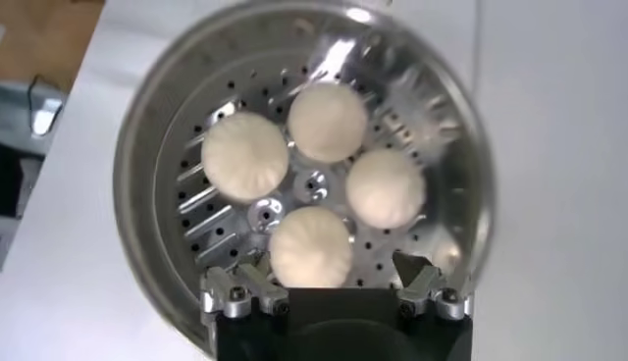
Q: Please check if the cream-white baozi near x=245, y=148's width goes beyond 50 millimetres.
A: Yes
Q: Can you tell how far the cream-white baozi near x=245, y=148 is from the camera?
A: 27.2 centimetres
